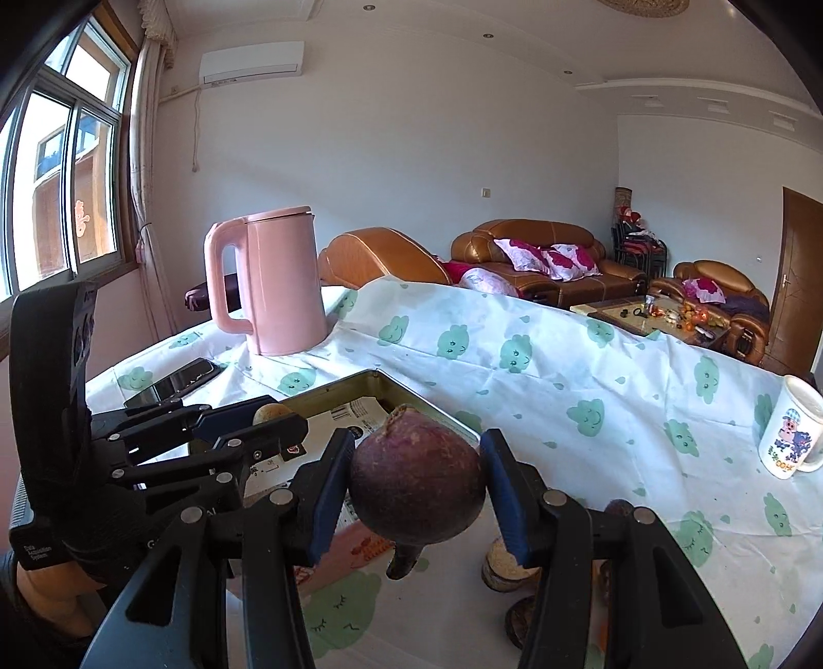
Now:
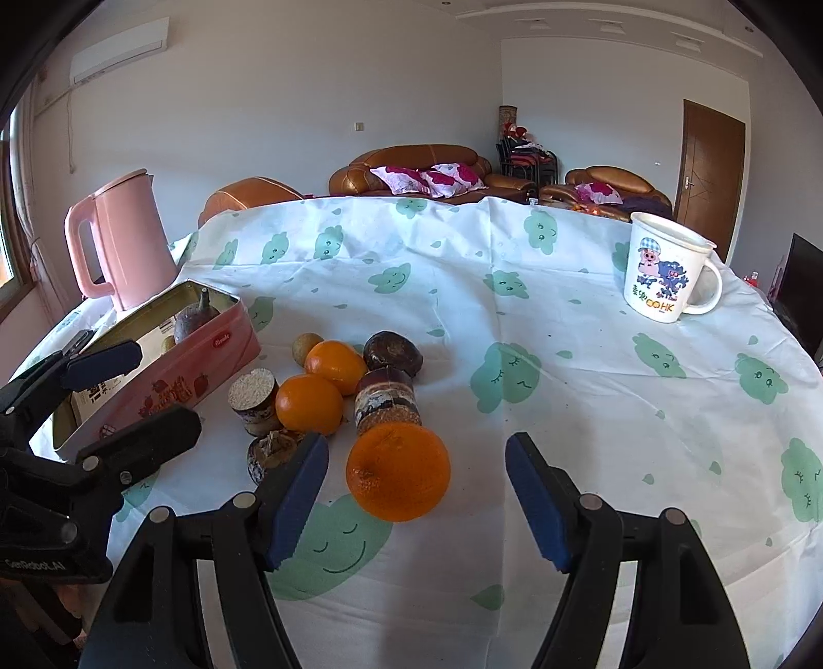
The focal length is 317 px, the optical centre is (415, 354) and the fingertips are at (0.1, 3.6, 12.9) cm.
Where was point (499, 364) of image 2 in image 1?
[691, 532]
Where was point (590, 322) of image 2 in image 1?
[739, 484]
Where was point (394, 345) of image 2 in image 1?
[630, 515]
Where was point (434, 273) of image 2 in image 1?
[628, 419]
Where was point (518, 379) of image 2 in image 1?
[701, 546]
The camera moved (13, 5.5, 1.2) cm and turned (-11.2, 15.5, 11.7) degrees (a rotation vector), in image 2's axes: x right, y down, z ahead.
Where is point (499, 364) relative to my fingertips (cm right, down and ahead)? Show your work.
Match in image 1: (691, 532)
Lens distortion: too large to triangulate
Depth by eye: about 20.3 cm
Right of the camera = (x - centre x) * depth / focal length = (499 - 415) * 20.3 / 317 = 5.4 cm
Down from the camera = (y - centre y) * depth / focal length = (364 - 354) * 20.3 / 317 = 0.6 cm
Offset = (right, down, depth) - fingertips = (5.4, 0.6, 20.3) - (0.1, 3.6, 12.9) = (5.3, -3.0, 7.4) cm
Would closing now pinch that exact spot? no
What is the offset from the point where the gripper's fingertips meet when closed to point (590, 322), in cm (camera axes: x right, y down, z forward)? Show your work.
Match in image 1: (739, 484)
Lens distortion: too large to triangulate
Depth by eye: about 25.7 cm
Right of the camera: about 16.0 cm
Down from the camera: about -2.9 cm
Offset = (right, down, depth) - fingertips = (16.0, -2.9, 25.7) - (0.1, 3.6, 12.9) = (15.9, -6.5, 12.8) cm
Would closing now pinch that exact spot? no
